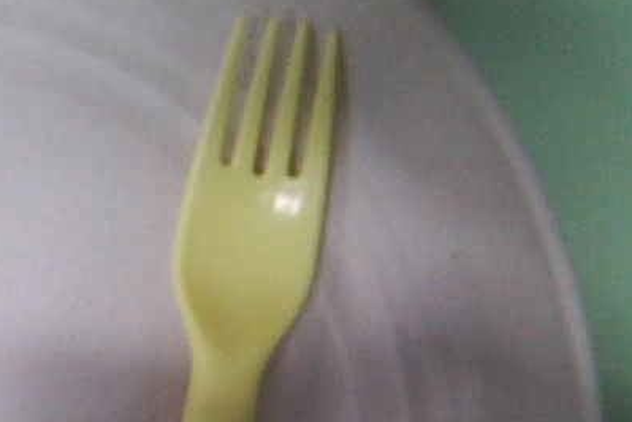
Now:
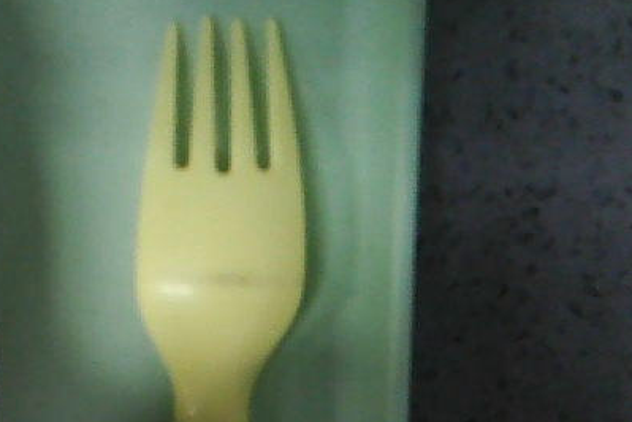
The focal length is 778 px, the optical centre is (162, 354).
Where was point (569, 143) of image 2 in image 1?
out of view
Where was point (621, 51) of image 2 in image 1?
out of view
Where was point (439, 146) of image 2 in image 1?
out of view
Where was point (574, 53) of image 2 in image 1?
out of view
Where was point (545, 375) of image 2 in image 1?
out of view
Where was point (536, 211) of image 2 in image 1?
out of view
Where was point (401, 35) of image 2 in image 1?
out of view
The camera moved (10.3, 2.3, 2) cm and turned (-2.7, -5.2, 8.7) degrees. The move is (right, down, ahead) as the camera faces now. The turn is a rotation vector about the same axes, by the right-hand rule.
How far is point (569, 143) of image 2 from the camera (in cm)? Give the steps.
Same point in image 1: out of view, so can't triangulate
Depth ~ 12.0 cm
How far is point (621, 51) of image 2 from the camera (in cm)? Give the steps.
Same point in image 1: out of view, so can't triangulate
Depth ~ 11.8 cm
